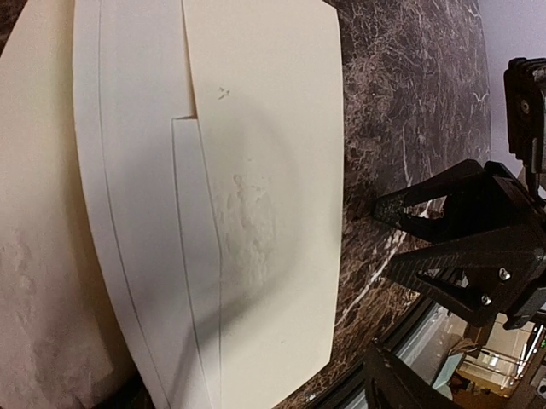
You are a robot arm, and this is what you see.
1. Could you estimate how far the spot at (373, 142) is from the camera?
Approximately 16.7 cm.
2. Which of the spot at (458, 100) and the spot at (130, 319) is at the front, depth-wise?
The spot at (130, 319).
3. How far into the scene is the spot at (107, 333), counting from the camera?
Approximately 8.6 cm.
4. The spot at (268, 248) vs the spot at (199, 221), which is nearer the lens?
The spot at (199, 221).
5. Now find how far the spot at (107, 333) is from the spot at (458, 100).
Approximately 39.4 cm.
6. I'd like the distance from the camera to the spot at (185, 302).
Approximately 10.1 cm.
